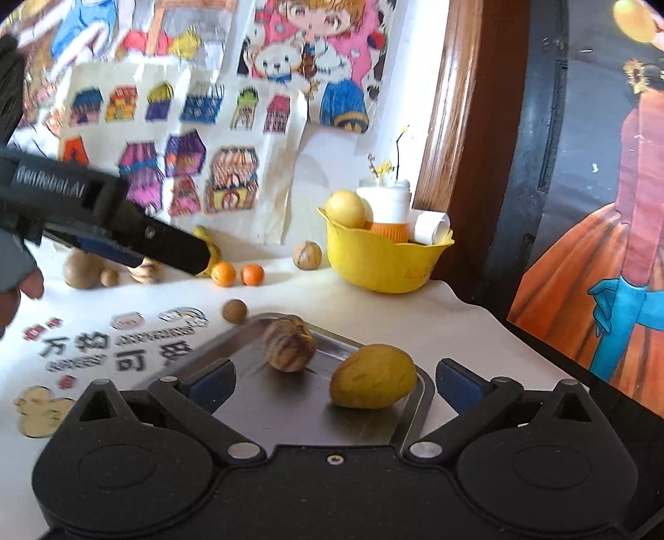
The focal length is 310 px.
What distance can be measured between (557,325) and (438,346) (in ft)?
1.34

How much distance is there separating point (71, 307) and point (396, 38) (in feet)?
2.20

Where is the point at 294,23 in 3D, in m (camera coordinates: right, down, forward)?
(-0.063, -0.398, 0.340)

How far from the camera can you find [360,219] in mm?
407

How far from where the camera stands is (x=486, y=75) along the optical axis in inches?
16.29

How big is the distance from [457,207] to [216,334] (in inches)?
17.64

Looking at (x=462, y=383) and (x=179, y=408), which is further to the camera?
(x=462, y=383)

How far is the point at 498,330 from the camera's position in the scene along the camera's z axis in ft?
1.35

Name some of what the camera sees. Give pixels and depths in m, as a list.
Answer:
- tray (244,398): 0.235 m

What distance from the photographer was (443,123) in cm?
46.0

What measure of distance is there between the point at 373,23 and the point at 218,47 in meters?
0.28

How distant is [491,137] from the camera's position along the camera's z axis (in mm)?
493

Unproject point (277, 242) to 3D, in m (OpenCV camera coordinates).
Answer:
(-0.098, -0.074, 0.506)

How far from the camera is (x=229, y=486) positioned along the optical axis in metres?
0.04

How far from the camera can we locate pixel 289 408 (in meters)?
0.23

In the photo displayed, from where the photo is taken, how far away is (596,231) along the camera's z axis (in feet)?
1.47

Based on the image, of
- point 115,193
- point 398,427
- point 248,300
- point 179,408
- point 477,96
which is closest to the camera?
point 179,408

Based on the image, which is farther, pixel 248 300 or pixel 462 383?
pixel 248 300
